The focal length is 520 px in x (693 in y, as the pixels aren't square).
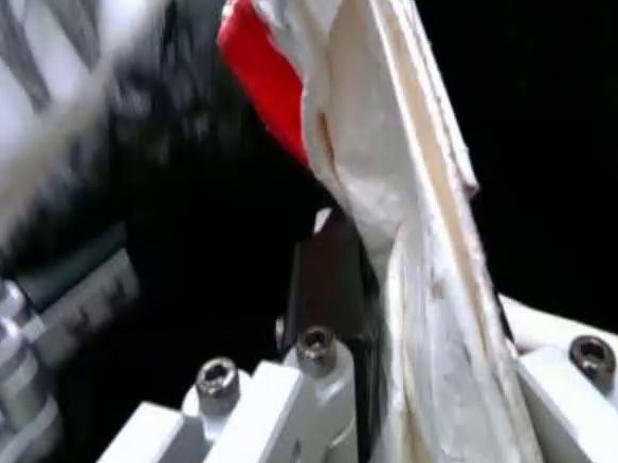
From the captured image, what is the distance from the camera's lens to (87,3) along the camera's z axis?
451 millimetres

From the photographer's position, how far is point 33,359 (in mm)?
153

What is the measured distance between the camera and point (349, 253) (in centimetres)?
10.6

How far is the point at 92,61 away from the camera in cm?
46.0

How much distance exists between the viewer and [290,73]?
0.102 meters

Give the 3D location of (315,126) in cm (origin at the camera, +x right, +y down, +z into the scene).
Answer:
(0.1, -1.5, 9.9)

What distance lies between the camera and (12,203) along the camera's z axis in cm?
47.9

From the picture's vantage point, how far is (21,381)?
0.150m

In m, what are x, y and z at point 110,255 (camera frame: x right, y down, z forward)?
(-0.060, 0.005, 0.165)

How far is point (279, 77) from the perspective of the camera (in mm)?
104

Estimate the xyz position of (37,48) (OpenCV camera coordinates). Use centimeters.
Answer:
(-23.0, -11.7, 44.7)

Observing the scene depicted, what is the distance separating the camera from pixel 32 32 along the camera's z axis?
0.443 meters
